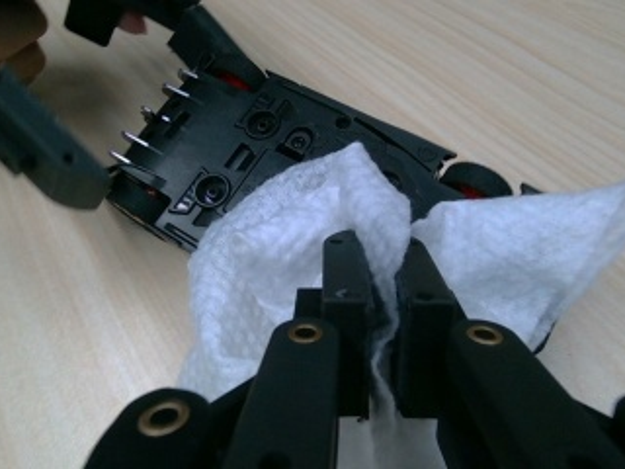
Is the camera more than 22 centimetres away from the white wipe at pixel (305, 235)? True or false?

false

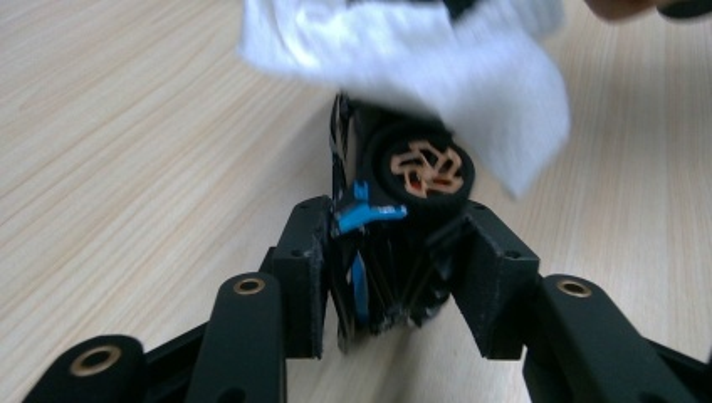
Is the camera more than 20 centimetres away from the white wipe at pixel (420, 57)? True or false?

false

